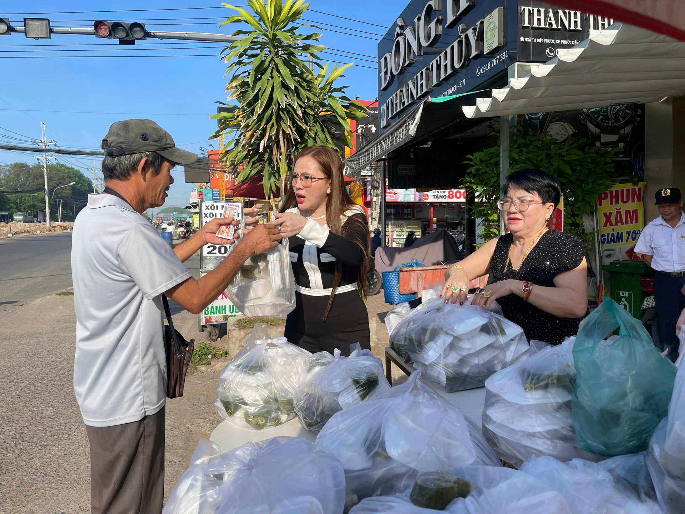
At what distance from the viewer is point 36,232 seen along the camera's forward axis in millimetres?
48812

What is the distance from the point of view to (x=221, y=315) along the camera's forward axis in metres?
5.99

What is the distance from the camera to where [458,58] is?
664 cm

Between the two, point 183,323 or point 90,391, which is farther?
point 183,323

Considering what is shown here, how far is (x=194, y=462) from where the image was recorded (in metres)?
1.17

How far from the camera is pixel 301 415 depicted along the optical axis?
1.68 meters

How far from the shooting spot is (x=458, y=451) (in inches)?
41.9

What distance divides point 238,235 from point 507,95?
261 centimetres

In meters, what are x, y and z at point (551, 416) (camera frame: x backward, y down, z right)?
(-1.16, 0.39, 0.51)

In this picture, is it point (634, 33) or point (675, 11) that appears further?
point (634, 33)

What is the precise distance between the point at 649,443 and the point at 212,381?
14.9 feet

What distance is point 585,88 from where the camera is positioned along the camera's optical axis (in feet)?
12.8

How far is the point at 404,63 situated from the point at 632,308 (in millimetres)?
5775

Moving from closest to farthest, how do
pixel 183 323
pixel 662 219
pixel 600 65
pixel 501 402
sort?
pixel 501 402, pixel 600 65, pixel 662 219, pixel 183 323

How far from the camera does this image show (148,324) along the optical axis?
1536mm

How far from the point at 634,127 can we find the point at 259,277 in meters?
5.04

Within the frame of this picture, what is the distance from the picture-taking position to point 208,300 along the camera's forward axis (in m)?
1.59

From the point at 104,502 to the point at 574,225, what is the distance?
17.3ft

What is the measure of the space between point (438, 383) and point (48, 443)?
333 centimetres

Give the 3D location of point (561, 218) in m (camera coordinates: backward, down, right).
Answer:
(-4.98, -0.41, 2.32)

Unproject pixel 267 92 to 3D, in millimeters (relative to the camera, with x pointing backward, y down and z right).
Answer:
(-5234, -1819, -834)

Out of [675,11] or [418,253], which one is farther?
[418,253]

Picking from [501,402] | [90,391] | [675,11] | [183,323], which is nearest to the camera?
[675,11]
